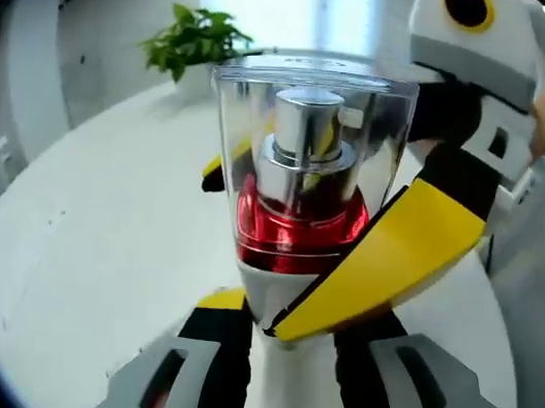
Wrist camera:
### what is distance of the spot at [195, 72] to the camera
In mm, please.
I'd say 596 millimetres.

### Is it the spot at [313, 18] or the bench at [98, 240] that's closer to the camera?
That would be the bench at [98, 240].

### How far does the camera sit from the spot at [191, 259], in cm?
Close to 20.2 centimetres.

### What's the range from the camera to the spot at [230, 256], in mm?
Approximately 207 millimetres.

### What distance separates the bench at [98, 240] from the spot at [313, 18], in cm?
Roughly 212.1 centimetres in a straight line.

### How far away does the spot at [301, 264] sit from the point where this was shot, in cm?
Somewhere near 6.4 centimetres.

